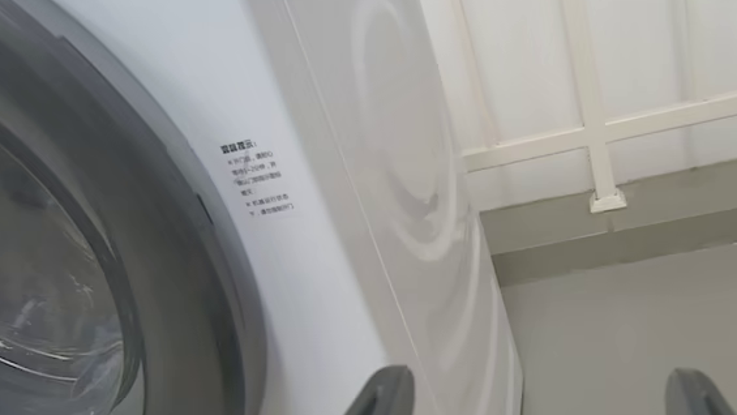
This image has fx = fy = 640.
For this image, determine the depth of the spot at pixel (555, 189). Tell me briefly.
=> The z-distance from the camera to the spot at pixel (555, 189) is 112.7 centimetres.
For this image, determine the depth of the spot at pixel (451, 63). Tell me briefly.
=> The z-distance from the camera to the spot at pixel (451, 63) is 103.3 centimetres.
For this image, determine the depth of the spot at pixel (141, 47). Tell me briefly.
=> The z-distance from the camera to the spot at pixel (141, 47) is 38.7 centimetres.
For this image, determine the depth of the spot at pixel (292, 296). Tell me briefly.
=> The z-distance from the camera to the spot at pixel (292, 296) is 42.2 centimetres.
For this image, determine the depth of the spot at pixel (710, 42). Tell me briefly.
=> The z-distance from the camera to the spot at pixel (710, 42) is 97.3 centimetres.
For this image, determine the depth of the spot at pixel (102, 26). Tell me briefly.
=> The z-distance from the camera to the spot at pixel (102, 26) is 38.9 centimetres.
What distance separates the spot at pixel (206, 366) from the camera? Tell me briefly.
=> Seen from the camera, the spot at pixel (206, 366) lies at a depth of 41.1 centimetres.
